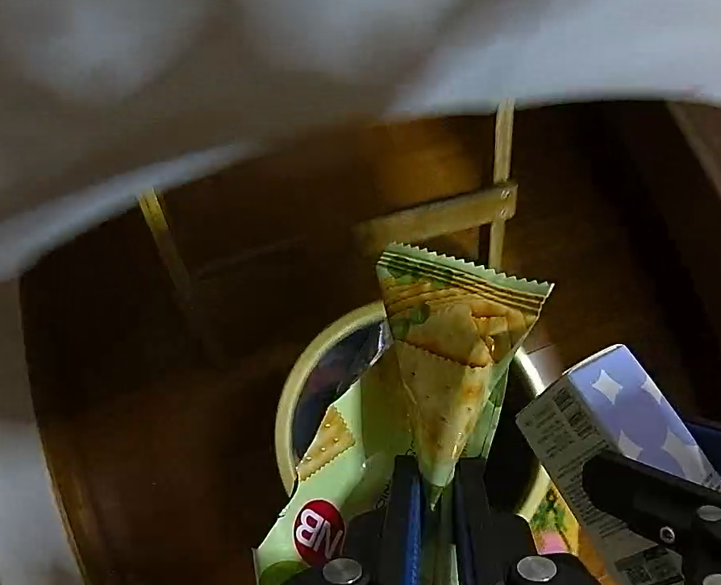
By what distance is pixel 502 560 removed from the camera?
78mm

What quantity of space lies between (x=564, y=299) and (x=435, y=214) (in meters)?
0.286

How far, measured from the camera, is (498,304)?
0.113 m

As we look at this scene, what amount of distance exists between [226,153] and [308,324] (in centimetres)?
53.9

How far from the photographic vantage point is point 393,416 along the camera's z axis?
0.400 ft

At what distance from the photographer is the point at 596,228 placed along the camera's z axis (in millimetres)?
765

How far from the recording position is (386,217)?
562 millimetres

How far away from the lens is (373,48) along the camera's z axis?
13.2 cm

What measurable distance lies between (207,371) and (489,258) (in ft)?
1.385

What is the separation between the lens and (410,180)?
785 millimetres

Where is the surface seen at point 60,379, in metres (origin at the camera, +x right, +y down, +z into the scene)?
(-0.457, 0.113, 0.639)

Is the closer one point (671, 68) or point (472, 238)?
point (671, 68)

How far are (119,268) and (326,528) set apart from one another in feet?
2.302

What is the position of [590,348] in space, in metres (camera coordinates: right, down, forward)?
(0.351, 0.082, 0.697)

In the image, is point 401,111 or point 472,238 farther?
point 472,238

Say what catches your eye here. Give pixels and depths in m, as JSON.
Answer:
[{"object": "carton", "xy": [621, 438], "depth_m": 0.132}, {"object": "green cracker wrapper", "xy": [452, 358], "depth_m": 0.109}]

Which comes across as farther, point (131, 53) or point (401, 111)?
point (401, 111)

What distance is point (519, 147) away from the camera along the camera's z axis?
81.0 cm
